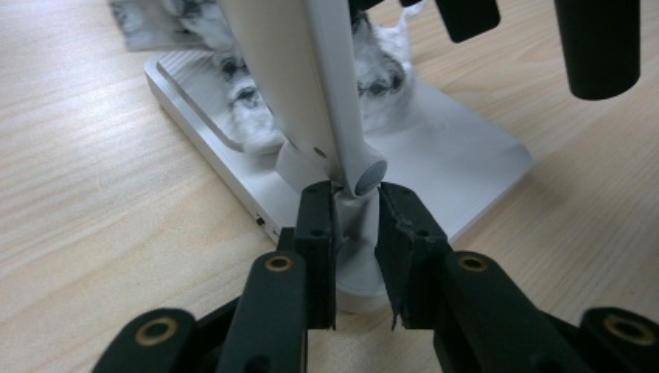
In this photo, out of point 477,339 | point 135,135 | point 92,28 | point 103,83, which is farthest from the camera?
point 92,28

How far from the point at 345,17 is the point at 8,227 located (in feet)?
0.503

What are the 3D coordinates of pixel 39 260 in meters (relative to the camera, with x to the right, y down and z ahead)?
(-0.104, 0.026, 0.120)

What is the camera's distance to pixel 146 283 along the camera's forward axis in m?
0.118

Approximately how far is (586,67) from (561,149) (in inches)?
2.49

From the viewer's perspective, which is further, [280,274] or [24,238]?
[24,238]

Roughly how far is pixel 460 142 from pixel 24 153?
7.89 inches

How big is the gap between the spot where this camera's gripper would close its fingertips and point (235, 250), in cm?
5.1

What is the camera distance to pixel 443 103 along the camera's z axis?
0.176m

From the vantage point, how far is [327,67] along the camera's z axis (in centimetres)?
5.2

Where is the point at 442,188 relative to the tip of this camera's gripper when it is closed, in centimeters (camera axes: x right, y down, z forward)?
(3.6, -0.7, 2.3)

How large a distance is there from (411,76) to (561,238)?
0.358 feet

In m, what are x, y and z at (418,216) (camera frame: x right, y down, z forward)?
(0.021, 0.007, 0.079)

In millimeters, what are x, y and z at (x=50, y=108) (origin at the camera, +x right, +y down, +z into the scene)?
(-145, -41, 174)

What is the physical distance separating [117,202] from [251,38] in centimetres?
11.1

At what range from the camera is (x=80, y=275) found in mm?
118

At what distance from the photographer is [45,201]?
136 mm

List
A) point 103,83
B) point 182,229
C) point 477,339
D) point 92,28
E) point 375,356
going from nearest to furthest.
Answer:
point 477,339 → point 375,356 → point 182,229 → point 103,83 → point 92,28

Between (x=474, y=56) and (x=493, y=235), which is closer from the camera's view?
(x=493, y=235)

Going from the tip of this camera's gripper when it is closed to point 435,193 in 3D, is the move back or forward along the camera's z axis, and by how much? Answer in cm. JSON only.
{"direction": "forward", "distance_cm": 2.1}

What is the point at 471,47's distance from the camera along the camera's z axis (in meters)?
0.250

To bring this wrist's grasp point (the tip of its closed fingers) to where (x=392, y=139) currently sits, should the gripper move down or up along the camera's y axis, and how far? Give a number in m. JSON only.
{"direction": "up", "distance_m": 0.029}

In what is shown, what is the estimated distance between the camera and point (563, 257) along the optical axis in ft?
0.450

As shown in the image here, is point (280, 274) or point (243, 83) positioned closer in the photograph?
point (280, 274)

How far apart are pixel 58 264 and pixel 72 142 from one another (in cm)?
6.8

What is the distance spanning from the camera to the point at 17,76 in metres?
0.188

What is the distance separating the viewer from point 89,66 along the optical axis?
7.90 inches
